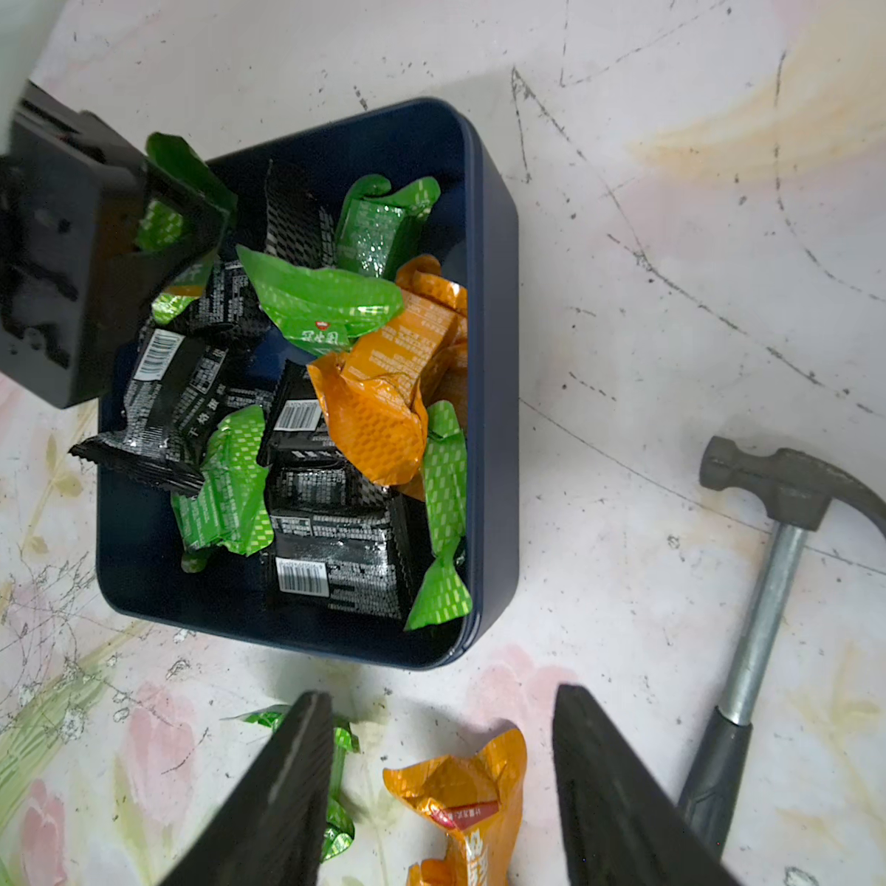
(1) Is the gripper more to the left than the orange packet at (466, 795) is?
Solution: yes
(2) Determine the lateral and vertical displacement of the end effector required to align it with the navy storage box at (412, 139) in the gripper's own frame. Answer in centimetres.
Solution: left: 1.2 centimetres and up: 9.7 centimetres
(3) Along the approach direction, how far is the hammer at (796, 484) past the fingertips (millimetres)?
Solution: around 78 millimetres
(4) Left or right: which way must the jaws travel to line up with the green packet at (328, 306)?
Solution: left
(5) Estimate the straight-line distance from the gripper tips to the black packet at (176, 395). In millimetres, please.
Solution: around 192 millimetres
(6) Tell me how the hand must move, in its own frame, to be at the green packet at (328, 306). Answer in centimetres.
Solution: left: 4.2 centimetres, up: 4.5 centimetres and forward: 12.3 centimetres
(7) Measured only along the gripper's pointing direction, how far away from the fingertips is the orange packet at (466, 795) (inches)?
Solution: around 2.1 inches
